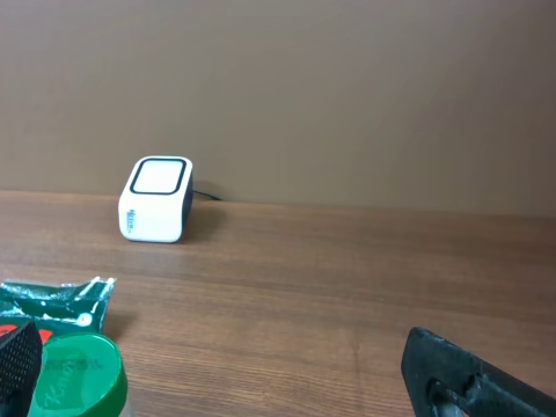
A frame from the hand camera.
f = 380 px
the jar near (x=82, y=381) alignment move from the gripper's centerline (centimeters; use signs: + is left and up): +6.0, -6.5
fingers to the jar near (x=82, y=381) forward along the tool axis (centimeters): 4.3
